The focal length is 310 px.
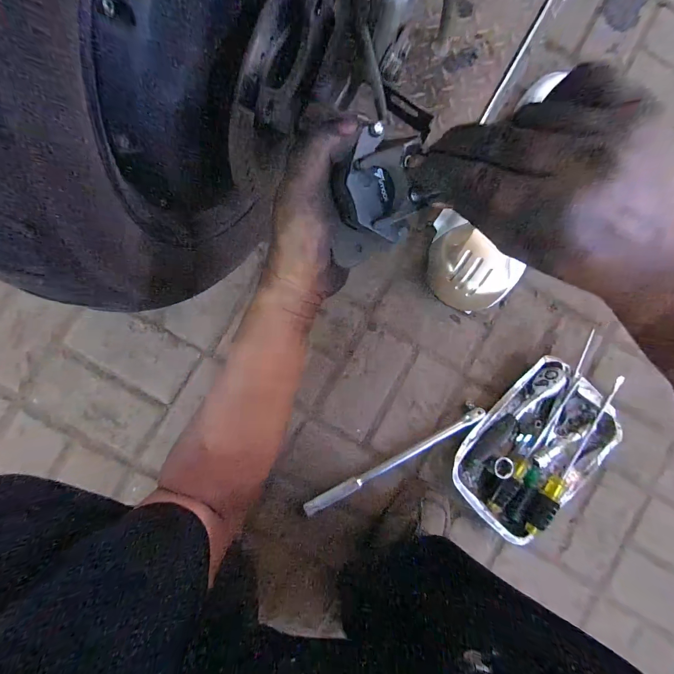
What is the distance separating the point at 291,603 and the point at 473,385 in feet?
1.518

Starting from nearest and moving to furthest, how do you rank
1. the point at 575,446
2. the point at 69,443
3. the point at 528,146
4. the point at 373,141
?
1. the point at 528,146
2. the point at 373,141
3. the point at 69,443
4. the point at 575,446

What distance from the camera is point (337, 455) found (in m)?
0.563

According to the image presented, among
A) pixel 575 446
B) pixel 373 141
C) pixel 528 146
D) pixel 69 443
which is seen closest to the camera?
pixel 528 146

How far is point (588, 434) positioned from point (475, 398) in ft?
0.708

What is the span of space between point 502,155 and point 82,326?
644 millimetres

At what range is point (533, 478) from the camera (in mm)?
546

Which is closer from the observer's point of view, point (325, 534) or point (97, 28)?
point (97, 28)

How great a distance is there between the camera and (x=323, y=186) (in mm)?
194

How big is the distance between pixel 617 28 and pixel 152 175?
0.927m

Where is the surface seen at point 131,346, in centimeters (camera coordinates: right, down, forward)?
(-35.2, 1.6, 53.3)

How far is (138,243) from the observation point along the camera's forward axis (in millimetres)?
249

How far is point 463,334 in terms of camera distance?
59.5cm

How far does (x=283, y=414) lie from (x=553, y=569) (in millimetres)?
652

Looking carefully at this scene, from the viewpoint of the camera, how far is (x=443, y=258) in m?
0.560

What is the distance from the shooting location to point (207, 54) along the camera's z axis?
0.692 ft

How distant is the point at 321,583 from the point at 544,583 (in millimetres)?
420

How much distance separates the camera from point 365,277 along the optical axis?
56.0 cm

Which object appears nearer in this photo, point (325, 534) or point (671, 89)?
point (325, 534)

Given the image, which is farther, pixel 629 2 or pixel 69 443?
pixel 629 2

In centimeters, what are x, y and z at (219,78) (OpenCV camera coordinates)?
(-8.5, -18.7, 22.5)

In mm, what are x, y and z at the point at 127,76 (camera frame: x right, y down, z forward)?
(-126, -156, 187)

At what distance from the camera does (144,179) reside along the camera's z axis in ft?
0.749
